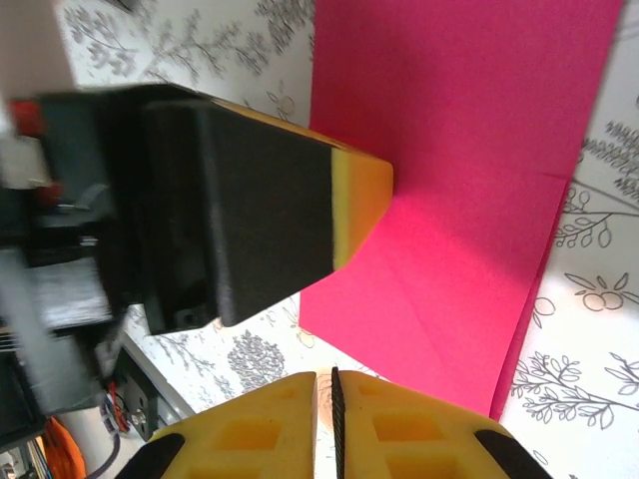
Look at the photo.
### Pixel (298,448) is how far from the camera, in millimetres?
About 58 millimetres

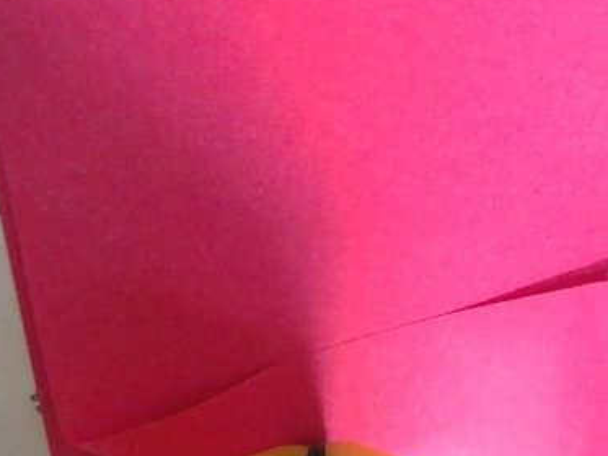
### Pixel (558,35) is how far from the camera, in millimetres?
About 88 millimetres

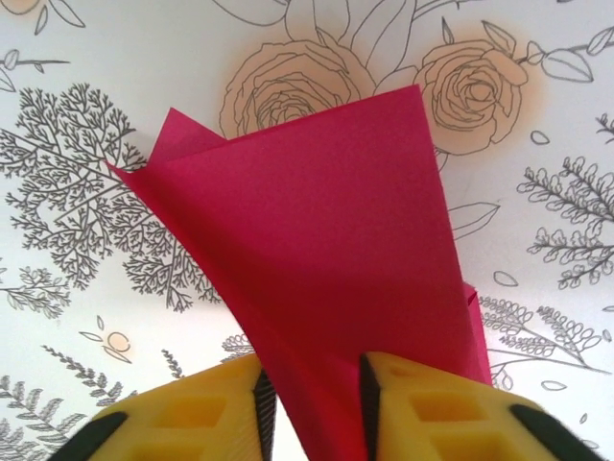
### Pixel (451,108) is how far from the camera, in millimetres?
About 90 millimetres

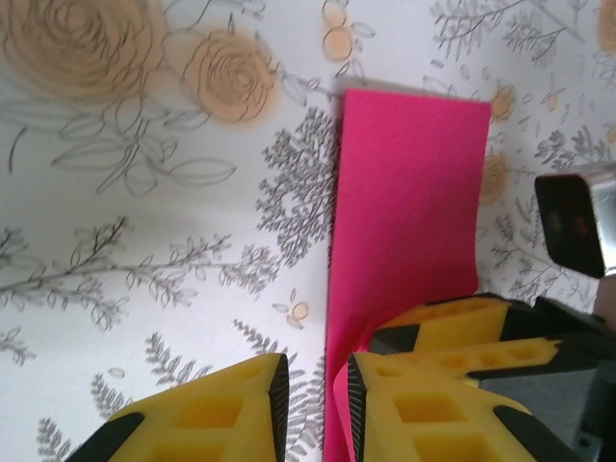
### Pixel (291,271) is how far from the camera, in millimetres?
About 146 millimetres

